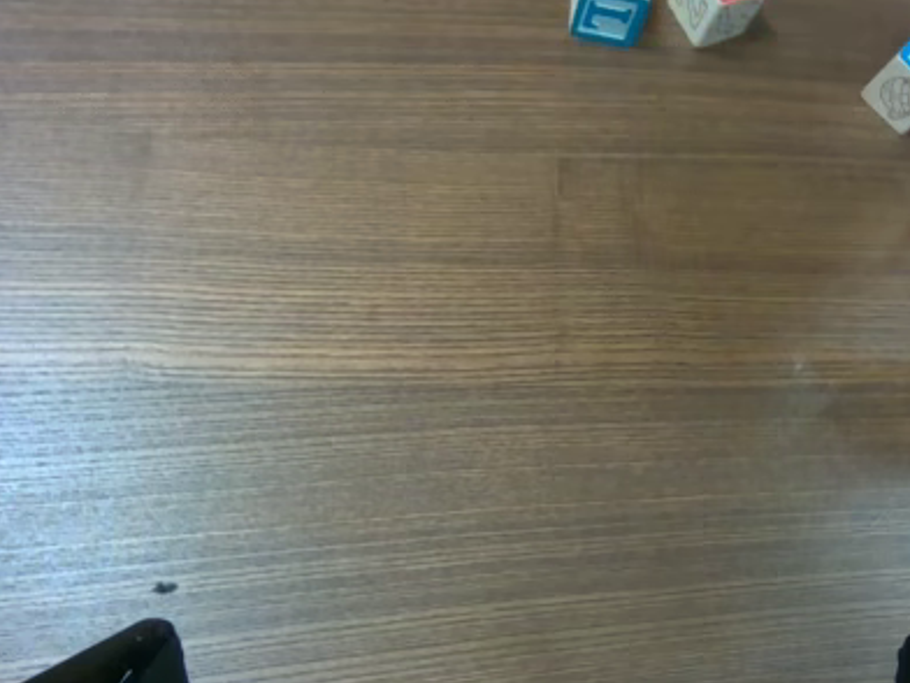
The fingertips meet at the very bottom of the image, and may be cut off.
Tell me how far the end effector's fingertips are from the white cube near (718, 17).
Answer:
0.324 m
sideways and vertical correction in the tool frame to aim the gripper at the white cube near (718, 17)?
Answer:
right: 0.073 m, up: 0.075 m
